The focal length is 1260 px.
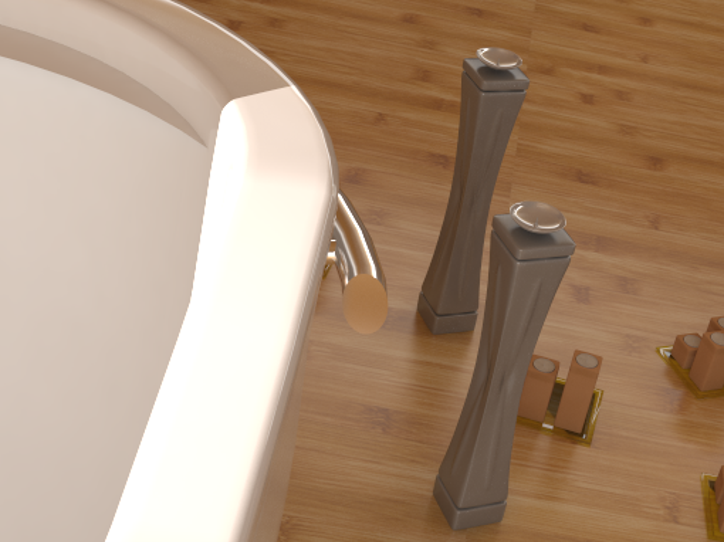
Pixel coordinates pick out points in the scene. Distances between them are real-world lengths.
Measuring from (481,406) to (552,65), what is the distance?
1615 millimetres

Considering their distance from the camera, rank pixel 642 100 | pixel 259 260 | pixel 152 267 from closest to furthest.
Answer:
pixel 259 260 < pixel 152 267 < pixel 642 100

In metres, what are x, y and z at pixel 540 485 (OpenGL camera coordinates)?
(0.26, -0.31, -1.79)

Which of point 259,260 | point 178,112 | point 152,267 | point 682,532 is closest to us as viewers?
point 259,260

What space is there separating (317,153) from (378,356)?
0.95 metres

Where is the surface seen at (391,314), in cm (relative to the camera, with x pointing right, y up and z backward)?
(5, -7, -210)

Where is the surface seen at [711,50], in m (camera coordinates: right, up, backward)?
(0.93, 0.59, -3.28)

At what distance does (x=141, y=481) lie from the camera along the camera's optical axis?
0.85 m

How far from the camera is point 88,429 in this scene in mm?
1400

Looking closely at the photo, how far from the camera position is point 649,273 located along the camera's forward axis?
2312 millimetres

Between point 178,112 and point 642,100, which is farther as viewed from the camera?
point 642,100

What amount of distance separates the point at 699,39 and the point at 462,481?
2.06 metres

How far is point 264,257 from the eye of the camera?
3.21ft

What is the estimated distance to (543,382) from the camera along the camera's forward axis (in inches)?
73.5

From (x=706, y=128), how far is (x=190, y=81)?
76.4 inches

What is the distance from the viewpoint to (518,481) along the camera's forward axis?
5.88 feet

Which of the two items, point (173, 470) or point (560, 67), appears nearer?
point (173, 470)

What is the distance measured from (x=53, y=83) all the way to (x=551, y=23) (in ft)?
7.07

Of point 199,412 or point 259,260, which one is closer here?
point 199,412

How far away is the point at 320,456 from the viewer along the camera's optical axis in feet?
5.87

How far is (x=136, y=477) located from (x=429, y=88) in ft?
6.83

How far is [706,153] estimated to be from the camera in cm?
276

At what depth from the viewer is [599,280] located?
7.44 ft
